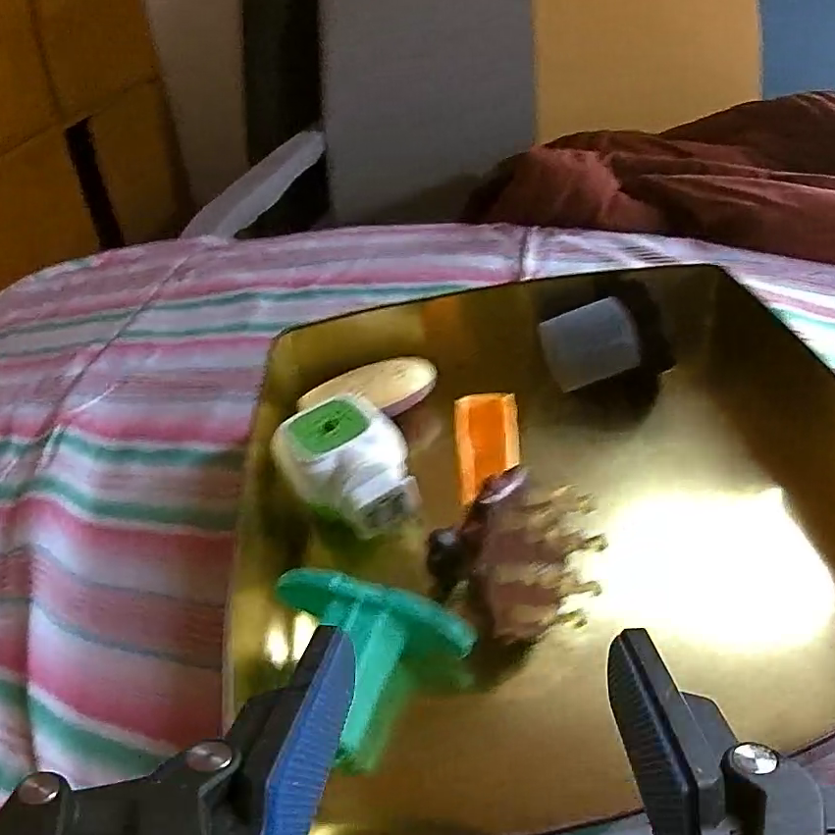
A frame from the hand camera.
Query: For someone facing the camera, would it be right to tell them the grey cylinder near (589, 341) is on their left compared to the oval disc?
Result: yes
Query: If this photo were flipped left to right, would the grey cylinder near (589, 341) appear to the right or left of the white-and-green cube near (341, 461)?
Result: left
